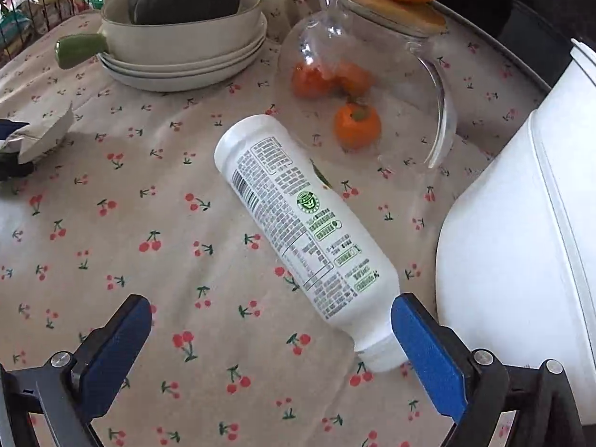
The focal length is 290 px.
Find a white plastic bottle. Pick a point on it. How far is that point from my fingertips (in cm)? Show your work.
Where the fingertips would meet: pixel (275, 294), depth ≈ 12.9 cm
White plastic bottle: pixel (332, 257), depth ≈ 13.0 cm
Forward = object depth - fingertip depth = 13.0 - 12.9 = 0.1 cm
Right of the fingertips ≈ 2.6 cm
Down from the fingertips ≈ -1.6 cm
Straight-line distance = sqrt(forward^2 + right^2 + down^2) = sqrt(0.1^2 + 2.6^2 + (-1.6)^2) = 3.1 cm
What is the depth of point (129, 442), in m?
0.106
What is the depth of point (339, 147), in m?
0.222
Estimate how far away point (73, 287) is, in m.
0.141
